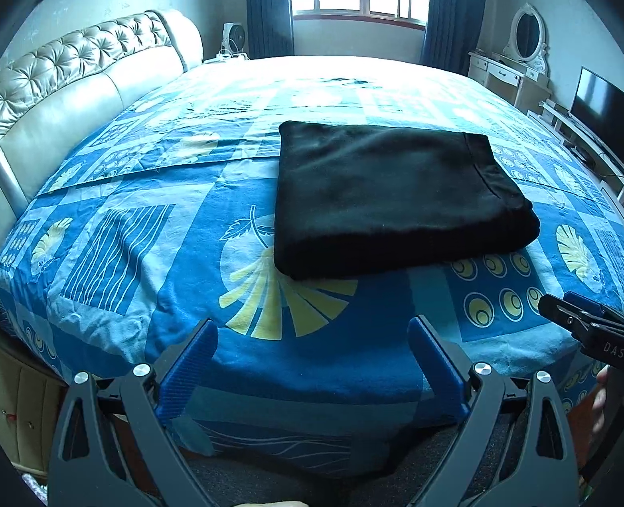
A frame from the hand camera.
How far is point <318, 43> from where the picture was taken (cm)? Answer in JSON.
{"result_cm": 207.2}
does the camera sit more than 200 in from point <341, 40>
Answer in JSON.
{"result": false}
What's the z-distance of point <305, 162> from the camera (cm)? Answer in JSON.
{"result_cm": 25.3}
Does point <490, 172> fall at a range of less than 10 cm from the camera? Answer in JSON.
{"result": false}
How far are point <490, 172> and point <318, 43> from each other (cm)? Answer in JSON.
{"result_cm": 296.2}
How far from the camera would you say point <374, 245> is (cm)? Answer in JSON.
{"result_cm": 18.4}
